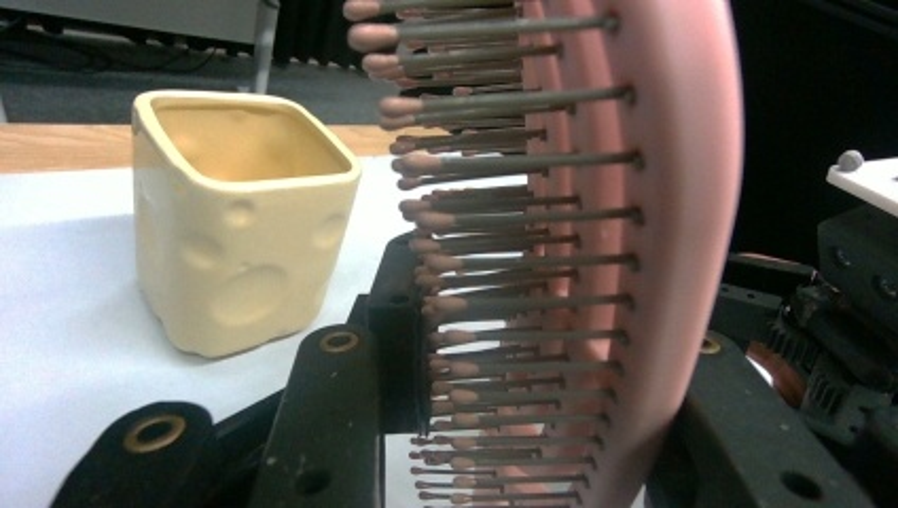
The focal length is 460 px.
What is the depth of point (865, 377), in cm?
15.4
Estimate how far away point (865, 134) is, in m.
0.794
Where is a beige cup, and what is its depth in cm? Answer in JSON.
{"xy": [242, 248], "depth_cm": 19.4}
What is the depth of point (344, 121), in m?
1.926
